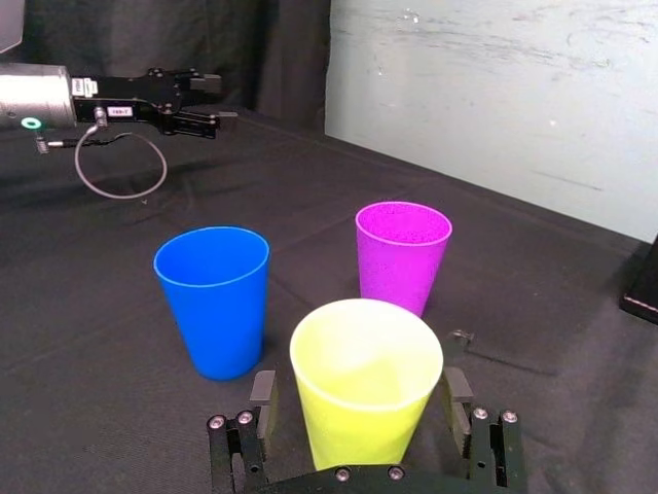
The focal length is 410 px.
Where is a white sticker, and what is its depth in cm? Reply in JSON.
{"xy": [113, 110], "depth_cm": 38.5}
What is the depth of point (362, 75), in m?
0.95
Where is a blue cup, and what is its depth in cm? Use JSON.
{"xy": [211, 270], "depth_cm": 26.5}
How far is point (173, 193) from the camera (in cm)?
48.9
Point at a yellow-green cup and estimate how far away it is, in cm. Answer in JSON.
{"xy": [366, 357], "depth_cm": 20.3}
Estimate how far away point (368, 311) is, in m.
0.20
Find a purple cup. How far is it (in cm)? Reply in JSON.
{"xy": [405, 277], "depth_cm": 25.8}
